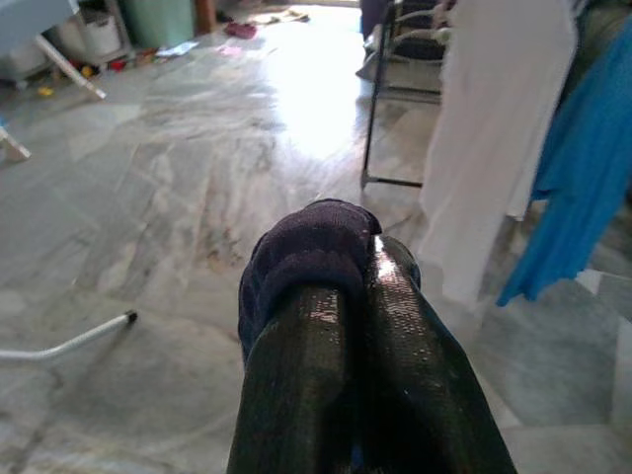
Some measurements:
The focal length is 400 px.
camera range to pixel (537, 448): 83 centimetres.
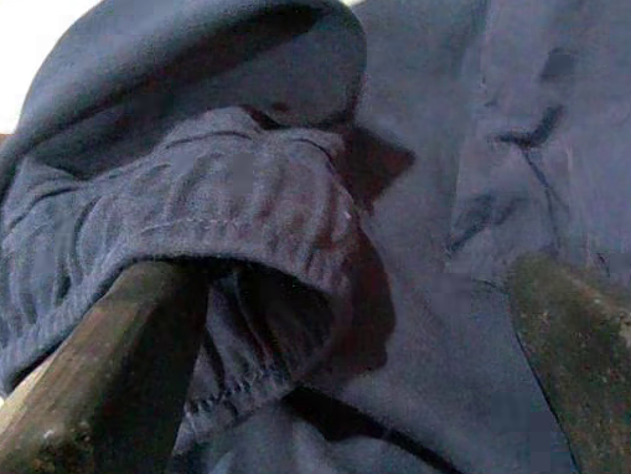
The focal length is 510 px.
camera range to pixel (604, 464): 7 centimetres.
